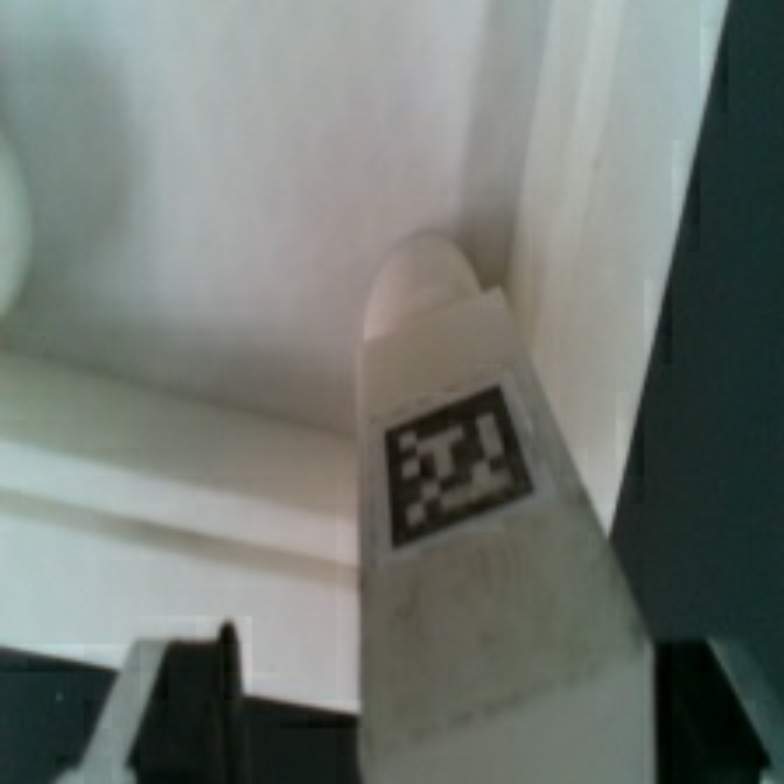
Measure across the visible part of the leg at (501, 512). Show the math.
Actual span ≈ 3.3 cm
Edge pixels: (358, 515), (593, 511)
Span in the image = √((593 − 358)² + (515 − 511)²) = 235 px
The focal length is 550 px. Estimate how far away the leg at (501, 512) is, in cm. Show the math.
Depth = focal length × actual span ÷ span in the image = 550 × 3.3 ÷ 235 = 7.7 cm
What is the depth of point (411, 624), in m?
0.069
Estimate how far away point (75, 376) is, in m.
0.144
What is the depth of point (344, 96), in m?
0.135
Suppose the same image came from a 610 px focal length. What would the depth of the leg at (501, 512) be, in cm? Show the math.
Depth = focal length × actual span ÷ span in the image = 610 × 3.3 ÷ 235 = 8.6 cm
